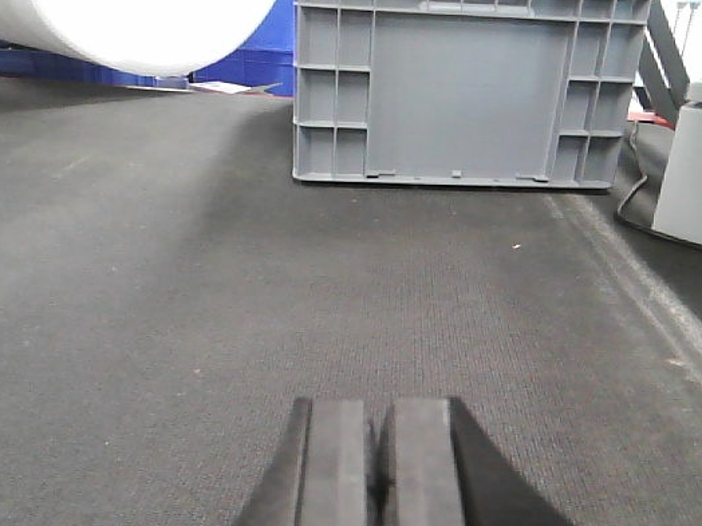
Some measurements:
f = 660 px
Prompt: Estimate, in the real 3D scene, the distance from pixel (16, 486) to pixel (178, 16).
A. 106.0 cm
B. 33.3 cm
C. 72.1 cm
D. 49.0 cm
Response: A. 106.0 cm

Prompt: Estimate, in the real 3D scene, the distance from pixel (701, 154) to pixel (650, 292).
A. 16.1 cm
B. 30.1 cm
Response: A. 16.1 cm

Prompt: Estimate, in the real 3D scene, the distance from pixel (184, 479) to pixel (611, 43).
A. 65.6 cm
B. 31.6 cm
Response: A. 65.6 cm

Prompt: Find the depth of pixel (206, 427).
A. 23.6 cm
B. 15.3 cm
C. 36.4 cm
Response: C. 36.4 cm

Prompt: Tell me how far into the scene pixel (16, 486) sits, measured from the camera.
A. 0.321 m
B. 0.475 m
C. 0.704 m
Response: A. 0.321 m

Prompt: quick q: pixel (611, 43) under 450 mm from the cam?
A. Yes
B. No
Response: B. No

